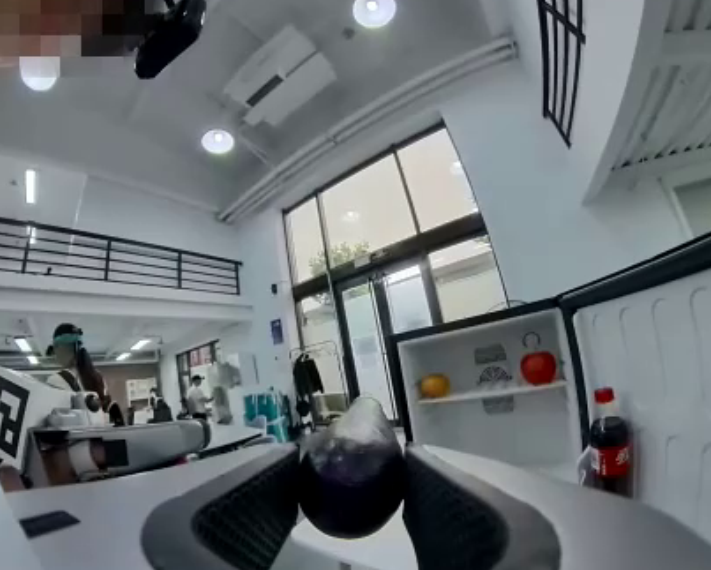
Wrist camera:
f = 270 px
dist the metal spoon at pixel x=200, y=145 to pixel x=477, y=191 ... Not in the image.
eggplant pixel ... x=351, y=482
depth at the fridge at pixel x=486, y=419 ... 0.65 m.
